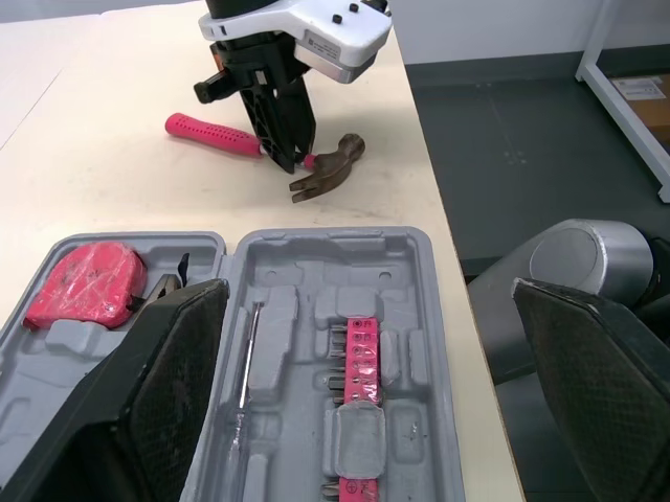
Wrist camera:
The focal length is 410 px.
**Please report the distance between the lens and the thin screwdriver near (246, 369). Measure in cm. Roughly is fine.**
21 centimeters from the camera.

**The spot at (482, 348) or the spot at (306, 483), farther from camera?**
My answer is the spot at (482, 348).

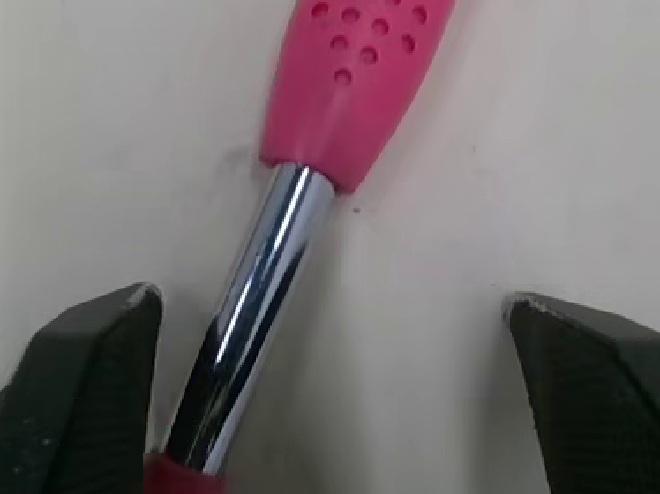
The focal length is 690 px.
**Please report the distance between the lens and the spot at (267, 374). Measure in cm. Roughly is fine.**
11 centimeters from the camera.

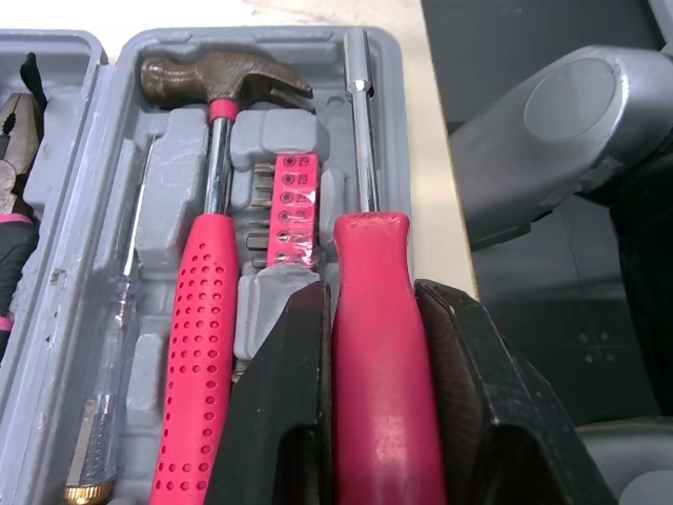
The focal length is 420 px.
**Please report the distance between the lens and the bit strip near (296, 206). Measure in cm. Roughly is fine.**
15 centimeters from the camera.

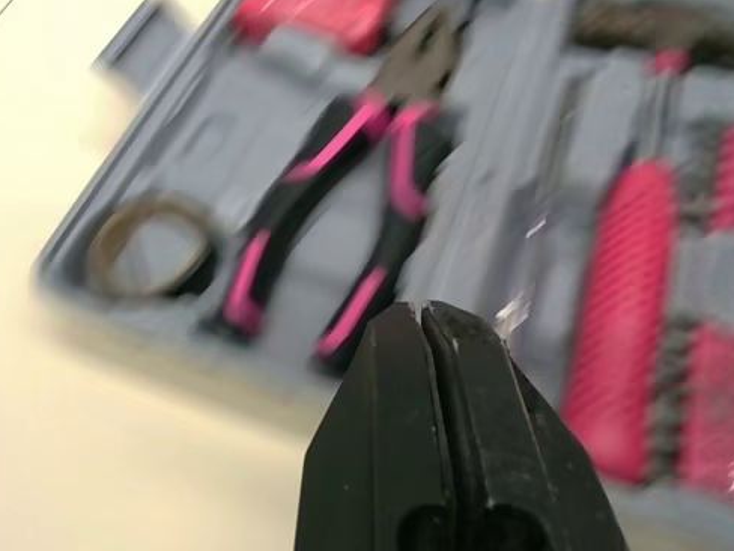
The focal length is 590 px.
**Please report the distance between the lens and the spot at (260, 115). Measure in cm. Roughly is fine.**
22 centimeters from the camera.

